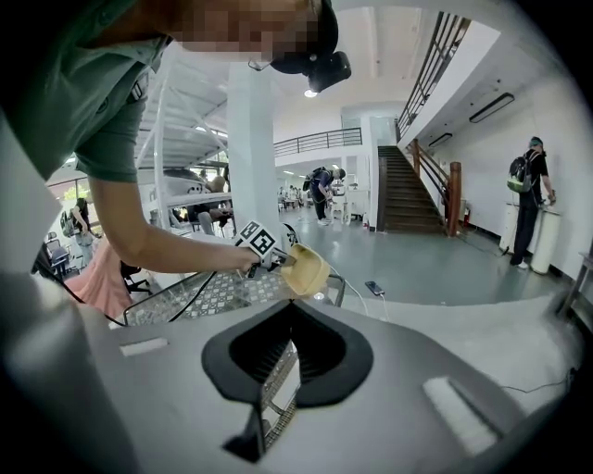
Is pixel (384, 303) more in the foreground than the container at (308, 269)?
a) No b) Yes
a
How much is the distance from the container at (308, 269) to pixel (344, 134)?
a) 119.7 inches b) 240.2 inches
b
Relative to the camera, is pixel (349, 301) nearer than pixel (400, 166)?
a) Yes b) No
a
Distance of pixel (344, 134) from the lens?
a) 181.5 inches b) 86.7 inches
a
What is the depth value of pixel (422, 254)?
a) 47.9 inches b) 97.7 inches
a
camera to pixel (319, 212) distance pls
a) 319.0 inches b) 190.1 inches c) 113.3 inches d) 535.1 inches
c
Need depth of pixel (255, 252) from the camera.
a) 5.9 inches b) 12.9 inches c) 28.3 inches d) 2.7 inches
b
